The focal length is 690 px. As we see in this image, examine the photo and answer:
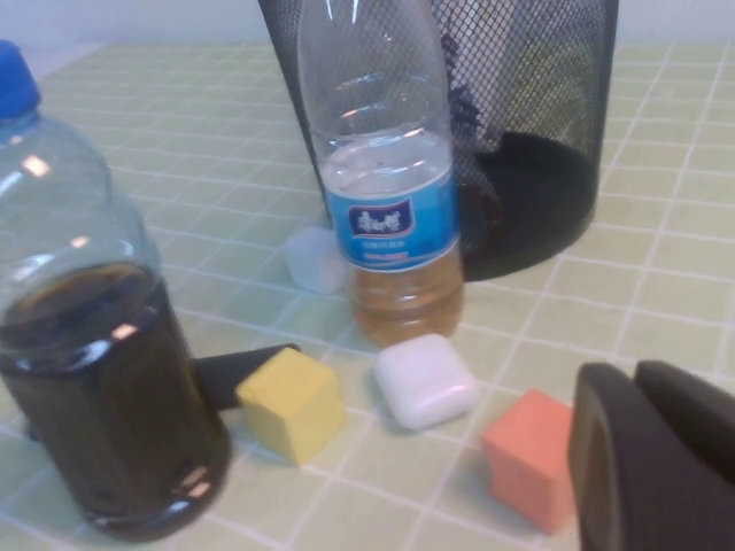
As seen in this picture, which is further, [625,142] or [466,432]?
[625,142]

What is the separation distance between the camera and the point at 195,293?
54.2 centimetres

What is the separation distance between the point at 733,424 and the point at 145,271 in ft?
0.805

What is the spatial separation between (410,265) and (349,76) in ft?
0.364

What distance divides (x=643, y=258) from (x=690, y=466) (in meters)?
0.442

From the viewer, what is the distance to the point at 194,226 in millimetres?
631

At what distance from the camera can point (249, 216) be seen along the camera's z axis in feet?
2.072

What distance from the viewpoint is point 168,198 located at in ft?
2.259

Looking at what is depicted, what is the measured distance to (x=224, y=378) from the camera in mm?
414

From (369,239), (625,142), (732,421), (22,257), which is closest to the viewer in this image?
(732,421)

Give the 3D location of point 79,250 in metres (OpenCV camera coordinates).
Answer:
(-0.110, -0.015, 0.272)

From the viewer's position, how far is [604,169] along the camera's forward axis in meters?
0.607

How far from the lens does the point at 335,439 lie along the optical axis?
0.401 metres

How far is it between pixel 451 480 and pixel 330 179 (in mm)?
169

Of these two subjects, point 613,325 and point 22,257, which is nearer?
point 22,257

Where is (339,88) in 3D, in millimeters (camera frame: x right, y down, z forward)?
(-12, -94, 325)

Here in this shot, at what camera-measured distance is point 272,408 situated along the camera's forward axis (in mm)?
364

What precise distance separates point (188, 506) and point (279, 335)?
0.151 meters

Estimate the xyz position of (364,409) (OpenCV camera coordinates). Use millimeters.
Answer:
(0, 71, 415)

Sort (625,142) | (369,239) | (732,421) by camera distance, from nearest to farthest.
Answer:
(732,421)
(369,239)
(625,142)

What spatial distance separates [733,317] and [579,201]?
132 millimetres

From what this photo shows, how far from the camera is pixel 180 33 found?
113.6 centimetres

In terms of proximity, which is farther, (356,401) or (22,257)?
(356,401)
